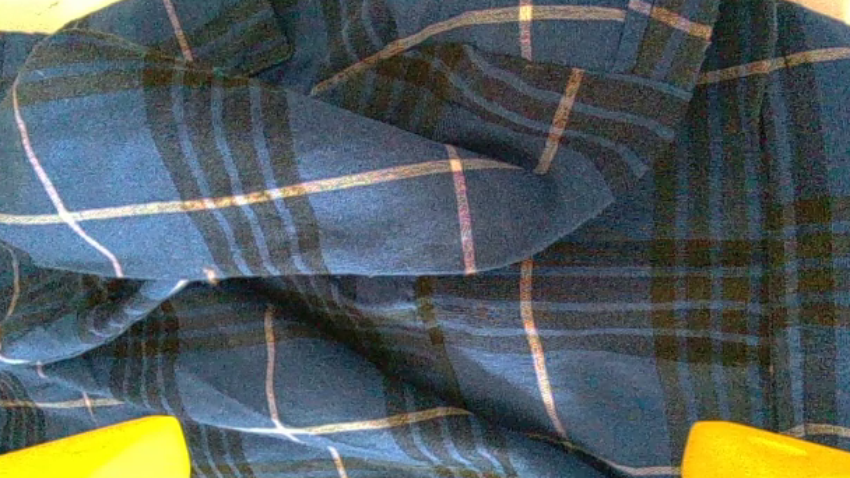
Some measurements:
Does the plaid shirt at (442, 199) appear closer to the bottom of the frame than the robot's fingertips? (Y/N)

N.

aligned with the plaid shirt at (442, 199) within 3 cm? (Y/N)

Y.

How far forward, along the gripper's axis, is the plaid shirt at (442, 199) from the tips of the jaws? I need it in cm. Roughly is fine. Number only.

7

